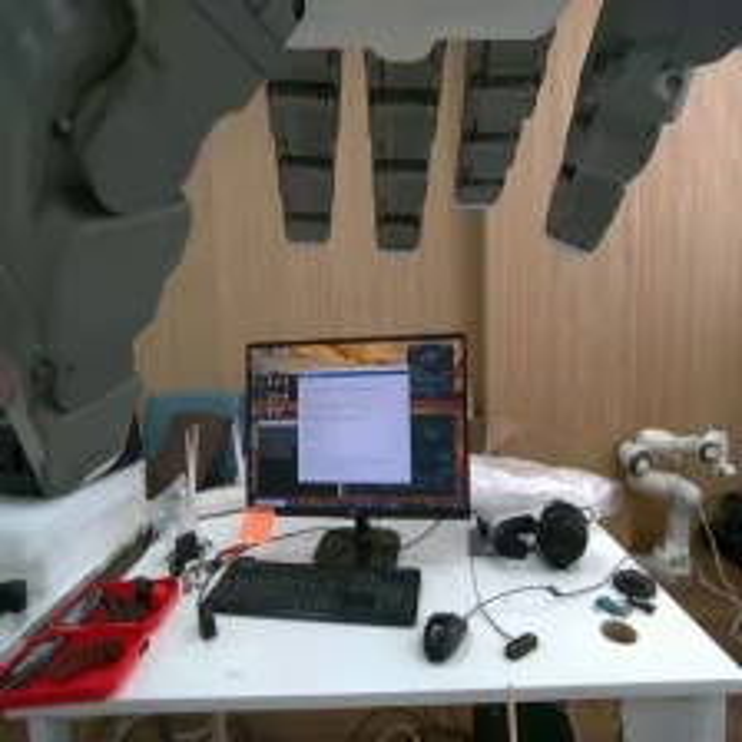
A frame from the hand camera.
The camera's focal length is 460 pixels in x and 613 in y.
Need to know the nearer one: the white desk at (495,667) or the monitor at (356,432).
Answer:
white desk
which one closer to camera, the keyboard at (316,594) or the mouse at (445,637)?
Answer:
mouse
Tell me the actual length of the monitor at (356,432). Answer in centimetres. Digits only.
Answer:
51
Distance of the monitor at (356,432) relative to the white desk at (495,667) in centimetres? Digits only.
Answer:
48
